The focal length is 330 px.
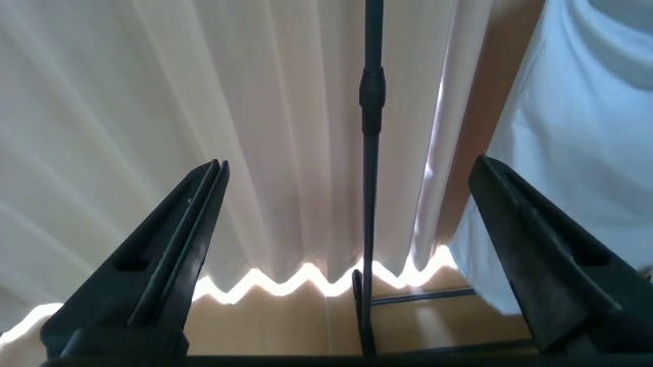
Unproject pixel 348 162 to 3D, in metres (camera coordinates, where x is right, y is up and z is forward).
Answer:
(0.056, 0.045, 0.726)

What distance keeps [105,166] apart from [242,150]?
276 millimetres

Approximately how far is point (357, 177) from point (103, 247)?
68.0 cm

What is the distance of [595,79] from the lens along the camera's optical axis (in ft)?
1.45

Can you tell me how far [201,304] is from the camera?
1.07m

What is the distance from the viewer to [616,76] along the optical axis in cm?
42.1

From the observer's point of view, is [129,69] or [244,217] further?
[244,217]

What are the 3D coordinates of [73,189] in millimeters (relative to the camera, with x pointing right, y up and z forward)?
(-530, -13, 703)

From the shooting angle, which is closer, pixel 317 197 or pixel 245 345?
pixel 317 197

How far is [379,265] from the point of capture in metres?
1.09

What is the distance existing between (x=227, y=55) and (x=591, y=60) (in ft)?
1.71

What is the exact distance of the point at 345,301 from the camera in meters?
1.03

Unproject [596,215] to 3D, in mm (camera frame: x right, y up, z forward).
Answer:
(432, -51, 518)

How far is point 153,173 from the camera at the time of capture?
2.273 feet

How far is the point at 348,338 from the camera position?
95.7 cm

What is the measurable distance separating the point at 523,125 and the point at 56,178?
884 mm

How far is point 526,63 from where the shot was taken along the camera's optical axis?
48.5 centimetres

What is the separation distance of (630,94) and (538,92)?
0.347 feet

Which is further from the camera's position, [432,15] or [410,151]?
[410,151]

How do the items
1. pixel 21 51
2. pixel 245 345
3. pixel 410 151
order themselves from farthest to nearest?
pixel 245 345, pixel 410 151, pixel 21 51

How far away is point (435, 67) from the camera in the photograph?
590 millimetres

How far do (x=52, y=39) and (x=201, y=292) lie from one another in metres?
0.81

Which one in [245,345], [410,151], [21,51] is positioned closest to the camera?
[21,51]
